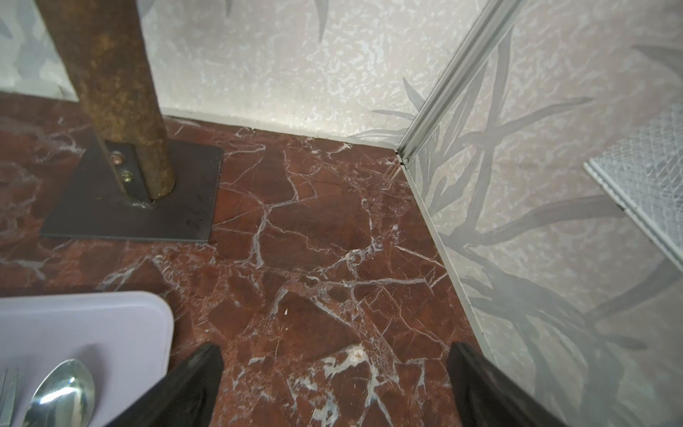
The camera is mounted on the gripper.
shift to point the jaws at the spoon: Left 7.9 inches and down 4.1 inches
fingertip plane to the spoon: 1.4 inches
